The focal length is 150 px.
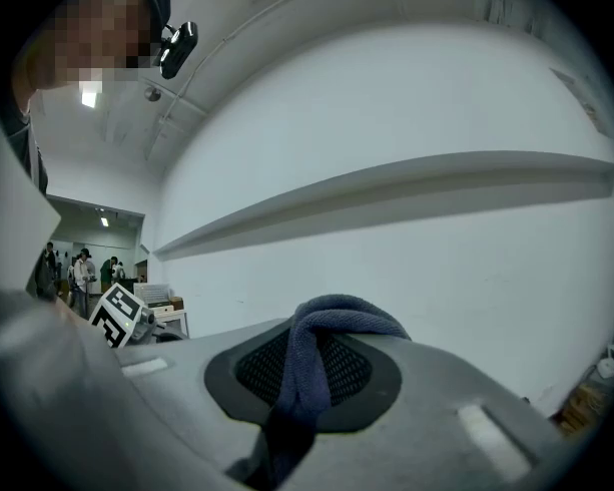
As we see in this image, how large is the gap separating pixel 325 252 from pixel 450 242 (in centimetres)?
48.9

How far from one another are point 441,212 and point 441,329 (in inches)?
16.88

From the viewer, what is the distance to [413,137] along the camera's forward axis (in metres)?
0.360

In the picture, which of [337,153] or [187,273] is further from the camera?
[187,273]

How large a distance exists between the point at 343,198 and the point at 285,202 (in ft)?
0.832

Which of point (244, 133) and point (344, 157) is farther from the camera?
point (244, 133)

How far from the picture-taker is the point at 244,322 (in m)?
0.838

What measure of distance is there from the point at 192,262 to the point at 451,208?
5.927ft

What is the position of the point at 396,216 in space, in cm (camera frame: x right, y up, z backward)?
(33.7, 10.9, -51.6)

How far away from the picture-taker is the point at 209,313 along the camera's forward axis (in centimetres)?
103.3

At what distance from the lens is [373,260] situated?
0.545m

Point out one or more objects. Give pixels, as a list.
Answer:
- dark blue cloth [332, 314]

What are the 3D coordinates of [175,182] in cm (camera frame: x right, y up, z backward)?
(-154.9, 73.4, -138.8)

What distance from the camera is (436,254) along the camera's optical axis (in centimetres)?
43.8

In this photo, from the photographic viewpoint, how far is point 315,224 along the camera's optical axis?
673mm

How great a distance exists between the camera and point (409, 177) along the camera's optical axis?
0.470 metres

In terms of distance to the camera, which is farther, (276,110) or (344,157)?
(276,110)

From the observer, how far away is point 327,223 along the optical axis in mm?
646
